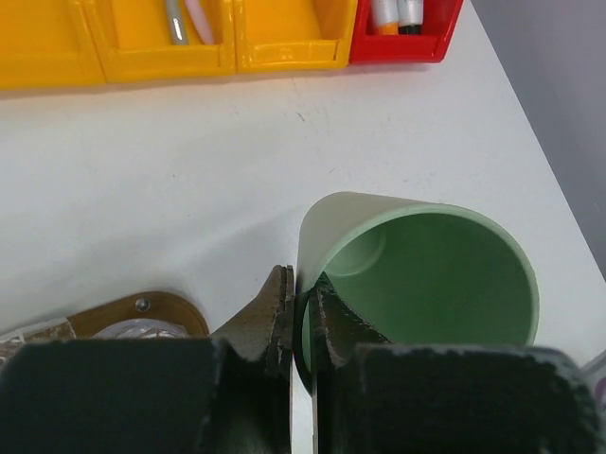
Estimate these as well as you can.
Which is farther from the spot the photo was taken from, the spot at [369, 214] or the spot at [88, 257]?
A) the spot at [88, 257]
B) the spot at [369, 214]
Answer: A
Range to the spot at [147, 299]?
A) 1183 millimeters
B) 618 millimeters
C) 323 millimeters
D) 169 millimeters
Answer: C
Find the distance between the spot at [412, 294] and the camera.
A) 95 millimeters
B) 23 millimeters
C) 193 millimeters
D) 47 millimeters
Answer: C
What distance is there between the spot at [229, 179] and the spot at [376, 245]?
A) 863 millimeters
B) 203 millimeters
C) 99 millimeters
D) 419 millimeters
Answer: B
Depth-wise, which is further back, the spot at [260, 193] or the spot at [376, 245]?
A) the spot at [376, 245]
B) the spot at [260, 193]
Answer: B
Give me the depth of the spot at [229, 179].
A) 380 millimeters
B) 244 millimeters
Answer: A
If you measured straight from the spot at [412, 294] to the spot at [88, 257] with a ruler, what would you get?
A) 295 millimeters
B) 616 millimeters
C) 141 millimeters
Answer: A
